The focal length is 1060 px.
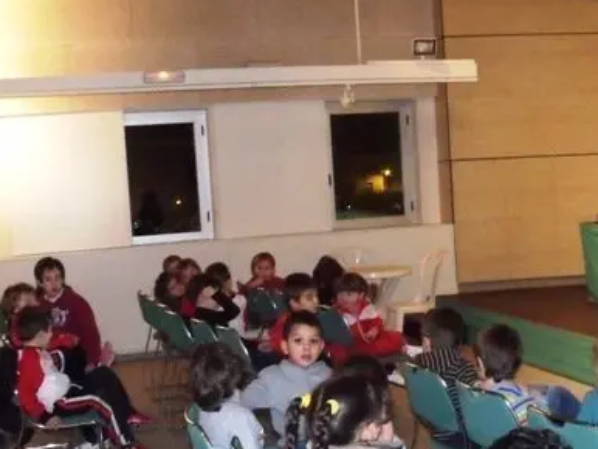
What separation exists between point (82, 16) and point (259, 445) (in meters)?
6.63

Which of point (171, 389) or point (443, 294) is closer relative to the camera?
point (171, 389)

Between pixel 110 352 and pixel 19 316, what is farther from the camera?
pixel 110 352

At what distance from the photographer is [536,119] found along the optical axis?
1059 centimetres

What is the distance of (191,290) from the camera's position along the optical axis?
23.1 feet

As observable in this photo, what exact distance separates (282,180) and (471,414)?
6456mm

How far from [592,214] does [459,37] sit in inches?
87.4

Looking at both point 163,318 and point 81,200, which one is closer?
point 163,318

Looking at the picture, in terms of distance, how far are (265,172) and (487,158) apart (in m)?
2.27

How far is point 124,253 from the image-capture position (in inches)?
371

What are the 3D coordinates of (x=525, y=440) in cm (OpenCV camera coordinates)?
(40, 38, 185)

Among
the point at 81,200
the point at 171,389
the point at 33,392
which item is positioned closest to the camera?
the point at 33,392

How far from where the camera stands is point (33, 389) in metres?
4.90

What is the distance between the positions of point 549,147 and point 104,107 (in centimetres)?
438

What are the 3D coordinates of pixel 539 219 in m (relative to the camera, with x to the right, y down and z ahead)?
(2.42, -0.06, 10.56)

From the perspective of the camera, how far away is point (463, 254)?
34.1 feet

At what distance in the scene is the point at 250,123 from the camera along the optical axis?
9.83 metres

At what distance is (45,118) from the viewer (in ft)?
30.7

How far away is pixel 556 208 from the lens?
10.6 metres

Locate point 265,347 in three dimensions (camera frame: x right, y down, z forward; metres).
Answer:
(-0.19, 0.71, 6.06)

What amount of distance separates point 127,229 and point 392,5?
333 cm

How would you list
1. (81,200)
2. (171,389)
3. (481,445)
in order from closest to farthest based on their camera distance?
1. (481,445)
2. (171,389)
3. (81,200)

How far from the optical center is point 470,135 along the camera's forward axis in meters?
10.5
